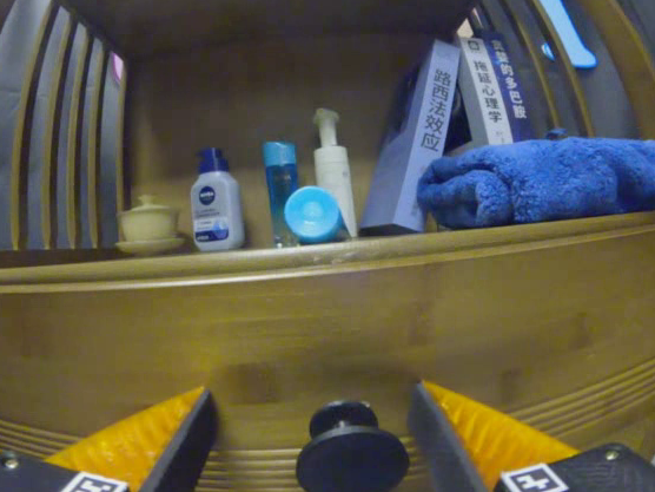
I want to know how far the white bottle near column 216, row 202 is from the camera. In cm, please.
Somewhere near 43.9 cm.

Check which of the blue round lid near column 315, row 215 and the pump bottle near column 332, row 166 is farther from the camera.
It's the pump bottle.

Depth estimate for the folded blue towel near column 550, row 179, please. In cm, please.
That's 18.5 cm.

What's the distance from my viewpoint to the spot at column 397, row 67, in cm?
Maybe 53.9 cm.

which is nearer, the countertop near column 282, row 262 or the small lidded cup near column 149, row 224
The countertop sits closer.

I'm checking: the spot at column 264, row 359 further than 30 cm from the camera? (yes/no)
no

